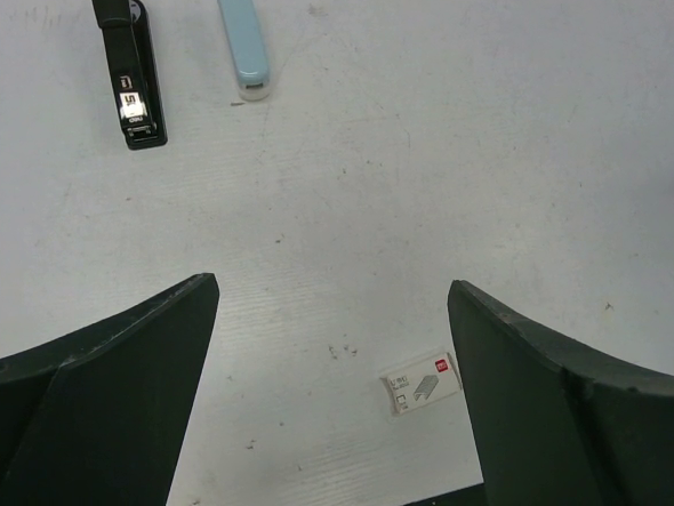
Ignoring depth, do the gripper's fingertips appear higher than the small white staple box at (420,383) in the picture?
Yes.
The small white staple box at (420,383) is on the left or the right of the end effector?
Right.
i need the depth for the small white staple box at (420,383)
About 0.339 metres.
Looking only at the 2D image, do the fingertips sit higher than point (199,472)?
Yes.
